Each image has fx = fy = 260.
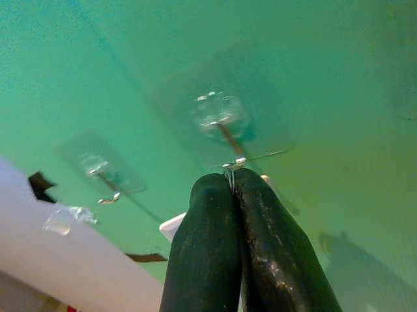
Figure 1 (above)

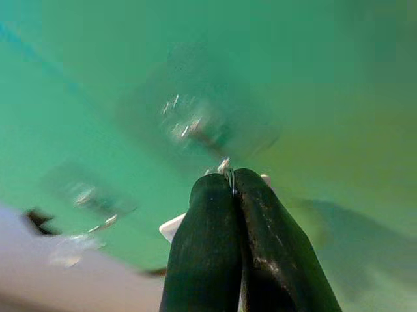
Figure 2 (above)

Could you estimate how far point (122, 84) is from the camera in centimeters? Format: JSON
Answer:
{"result_cm": 9.6}
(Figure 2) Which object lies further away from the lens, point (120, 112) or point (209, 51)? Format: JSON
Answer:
{"result": "point (120, 112)"}
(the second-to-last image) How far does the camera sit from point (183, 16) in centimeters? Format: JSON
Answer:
{"result_cm": 8.6}
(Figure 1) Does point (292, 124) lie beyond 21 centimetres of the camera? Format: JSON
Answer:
{"result": false}
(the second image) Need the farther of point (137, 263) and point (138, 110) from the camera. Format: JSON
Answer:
{"result": "point (137, 263)"}
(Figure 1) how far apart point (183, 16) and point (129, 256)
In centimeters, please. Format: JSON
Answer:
{"result_cm": 26.1}
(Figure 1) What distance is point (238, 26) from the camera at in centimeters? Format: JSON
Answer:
{"result_cm": 8.3}
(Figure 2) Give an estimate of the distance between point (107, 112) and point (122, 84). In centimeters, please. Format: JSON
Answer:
{"result_cm": 1.7}
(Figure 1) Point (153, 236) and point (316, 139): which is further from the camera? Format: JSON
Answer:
{"result": "point (153, 236)"}
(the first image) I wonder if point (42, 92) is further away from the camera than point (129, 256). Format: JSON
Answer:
{"result": false}
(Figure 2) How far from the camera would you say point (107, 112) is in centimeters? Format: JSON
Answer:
{"result_cm": 10.8}
